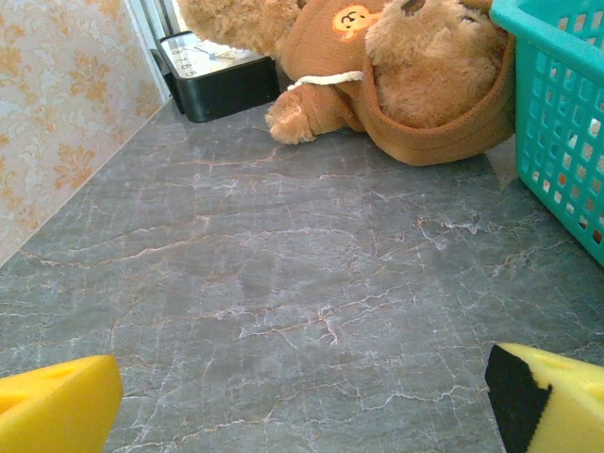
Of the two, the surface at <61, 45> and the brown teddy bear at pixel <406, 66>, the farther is the surface at <61, 45>.
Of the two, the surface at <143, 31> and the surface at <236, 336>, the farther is the surface at <143, 31>.
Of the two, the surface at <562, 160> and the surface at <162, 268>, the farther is the surface at <162, 268>.
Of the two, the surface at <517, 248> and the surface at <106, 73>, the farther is the surface at <106, 73>.
